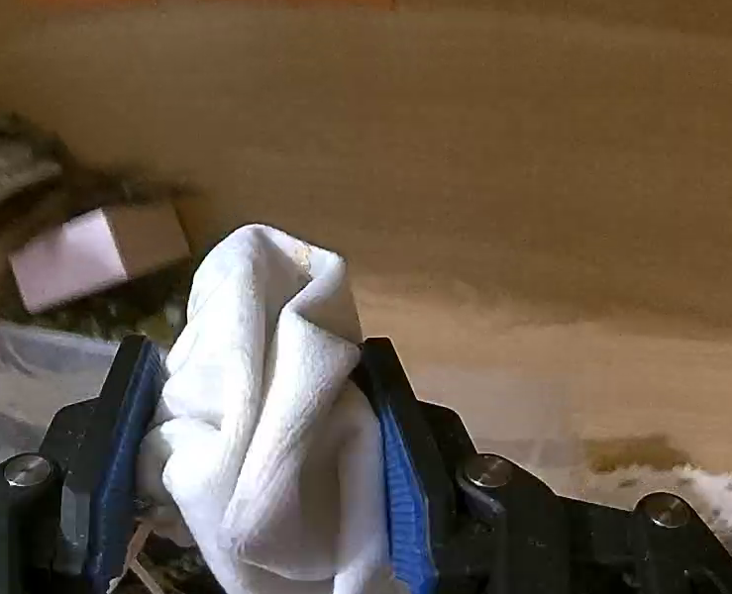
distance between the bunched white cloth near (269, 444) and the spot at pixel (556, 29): 23.4 centimetres
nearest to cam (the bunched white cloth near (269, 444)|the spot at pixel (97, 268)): the bunched white cloth near (269, 444)
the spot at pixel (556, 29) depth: 24.6 centimetres
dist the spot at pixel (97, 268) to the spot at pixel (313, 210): 11.6 centimetres
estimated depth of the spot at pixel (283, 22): 26.7 centimetres
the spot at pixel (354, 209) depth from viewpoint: 31.6 centimetres
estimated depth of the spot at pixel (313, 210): 32.1 centimetres
